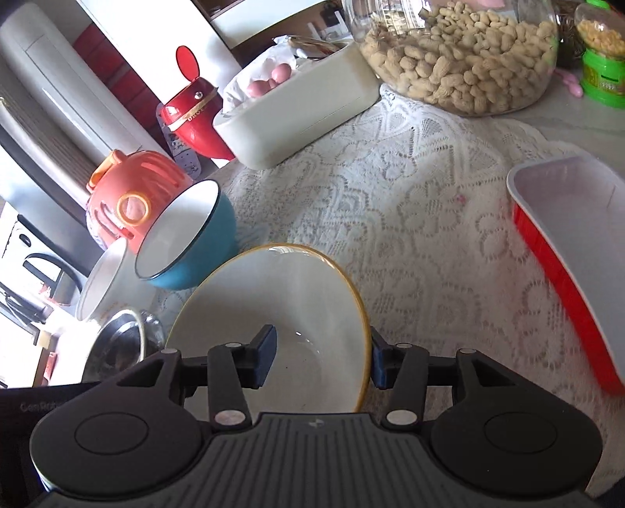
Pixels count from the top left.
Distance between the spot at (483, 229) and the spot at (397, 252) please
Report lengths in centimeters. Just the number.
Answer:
7
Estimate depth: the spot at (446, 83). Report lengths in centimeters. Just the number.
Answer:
23
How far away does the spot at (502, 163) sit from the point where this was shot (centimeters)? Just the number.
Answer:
21
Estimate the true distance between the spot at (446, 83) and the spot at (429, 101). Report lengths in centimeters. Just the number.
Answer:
4
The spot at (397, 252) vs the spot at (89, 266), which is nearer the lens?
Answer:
spot at (397, 252)
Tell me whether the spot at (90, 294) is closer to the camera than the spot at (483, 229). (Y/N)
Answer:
N
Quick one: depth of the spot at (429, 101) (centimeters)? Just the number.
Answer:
27
